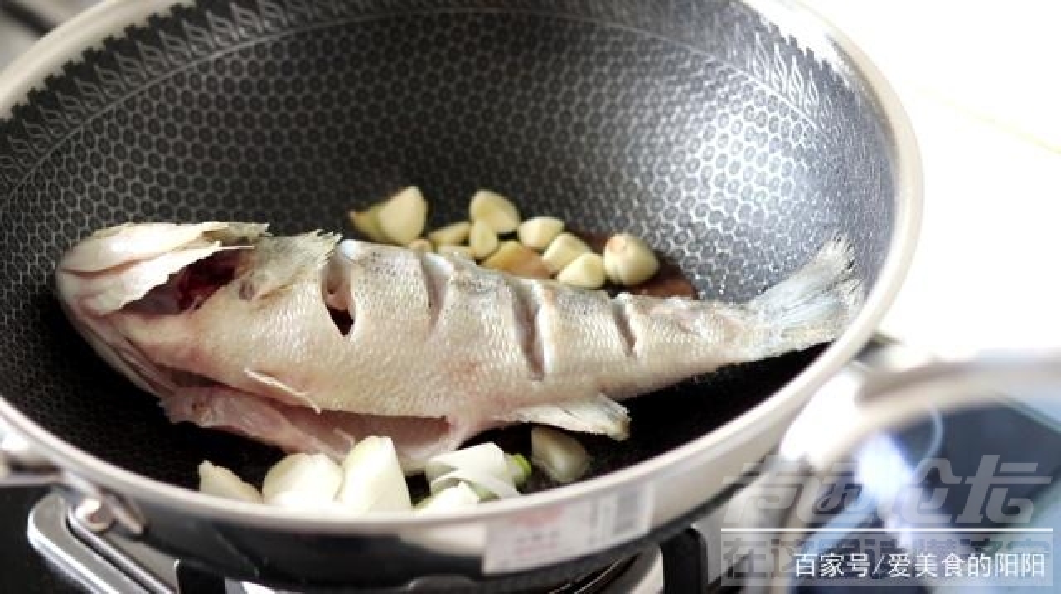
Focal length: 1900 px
What would the sticker label on pan measure tip to tip? A rough figure will do. The physical length of the sticker label on pan comes to roughly 6 centimetres.
From where this photo was taken, how far away is the sticker label on pan? A rough figure will do. The sticker label on pan sits 62 centimetres from the camera.
